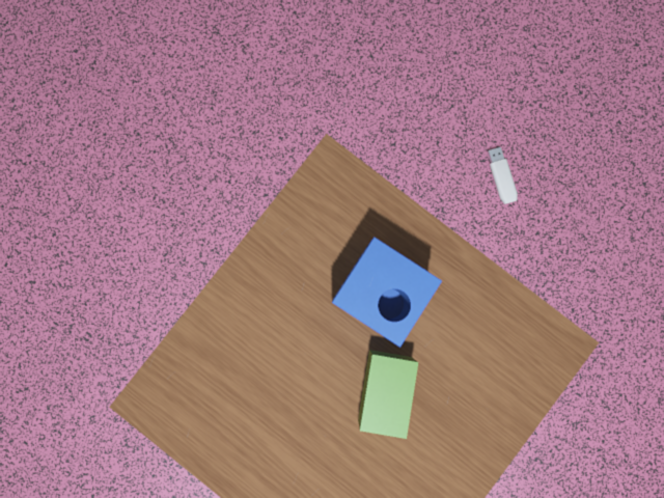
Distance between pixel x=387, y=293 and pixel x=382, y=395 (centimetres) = 8.7
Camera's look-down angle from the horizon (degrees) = 86
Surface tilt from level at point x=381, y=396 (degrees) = 0
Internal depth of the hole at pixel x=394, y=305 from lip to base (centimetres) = 4.4
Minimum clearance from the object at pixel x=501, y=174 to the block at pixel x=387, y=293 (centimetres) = 10.2
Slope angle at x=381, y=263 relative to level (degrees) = 0
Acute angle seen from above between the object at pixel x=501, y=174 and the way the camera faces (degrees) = 17
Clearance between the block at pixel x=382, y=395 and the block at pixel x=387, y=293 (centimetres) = 1.3
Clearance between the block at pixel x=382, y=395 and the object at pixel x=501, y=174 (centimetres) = 16.5
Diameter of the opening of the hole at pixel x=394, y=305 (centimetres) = 2.6
